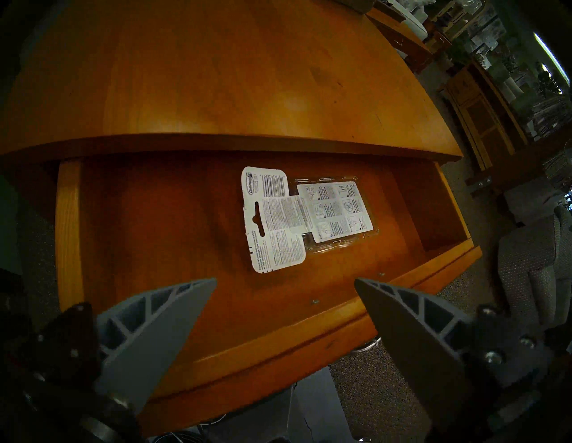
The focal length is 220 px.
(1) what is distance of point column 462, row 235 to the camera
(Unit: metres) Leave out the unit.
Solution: 0.292
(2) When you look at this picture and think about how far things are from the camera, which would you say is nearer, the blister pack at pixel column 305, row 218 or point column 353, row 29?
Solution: blister pack at pixel column 305, row 218
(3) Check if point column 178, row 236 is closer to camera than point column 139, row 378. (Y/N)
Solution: N
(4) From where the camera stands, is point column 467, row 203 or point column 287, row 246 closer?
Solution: point column 287, row 246
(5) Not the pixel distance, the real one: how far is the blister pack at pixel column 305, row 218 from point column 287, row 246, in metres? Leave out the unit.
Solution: 0.039
